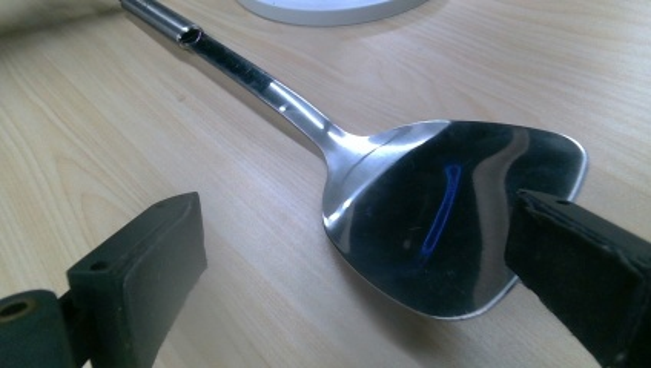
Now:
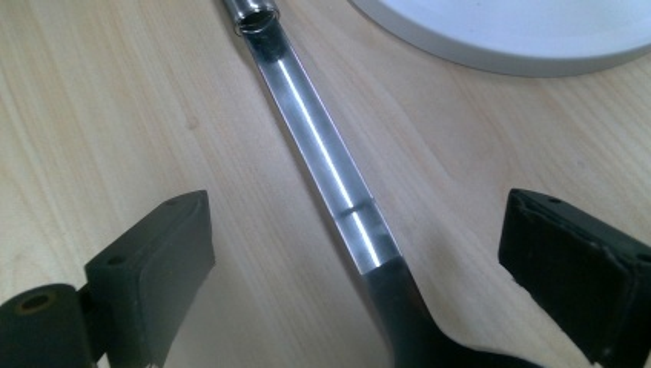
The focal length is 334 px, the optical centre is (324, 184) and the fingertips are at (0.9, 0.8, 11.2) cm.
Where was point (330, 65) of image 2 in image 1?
[258, 48]
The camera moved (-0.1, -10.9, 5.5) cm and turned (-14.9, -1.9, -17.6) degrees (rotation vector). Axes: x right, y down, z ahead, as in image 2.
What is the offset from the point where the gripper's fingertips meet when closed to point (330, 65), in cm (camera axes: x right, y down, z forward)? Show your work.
Match in image 1: (258, 48)
Lens distortion: small
Corrected for the turn = (258, 48) rotated by (14.9, 1.9, 17.6) degrees = (325, -81)
Parallax in y = -81 - 65 = -146 px
Pixels from centre = -81 - 184 = -265 px
Depth = (focal length · move down - pixels from centre · move ahead) / parallax = (334 · (-10.9) - (-265) · 5.5) / (-146) = (-3640.6 - (-1457.5)) / (-146) = -2183.1 / (-146) = 15.0 cm
Right of the camera = (x - centre x) · depth / focal length = (330 - 324) · 15.0 / 334 = 0.3 cm
Down from the camera = (y - centre y) · depth / focal length = (65 - 184) · 15.0 / 334 = -5.3 cm
Offset = (right, down, depth) - fingertips = (0.3, -5.3, 15.0) - (0.9, 0.8, 11.2) = (-0.6, -6.1, 3.8) cm
Between the fingers? no
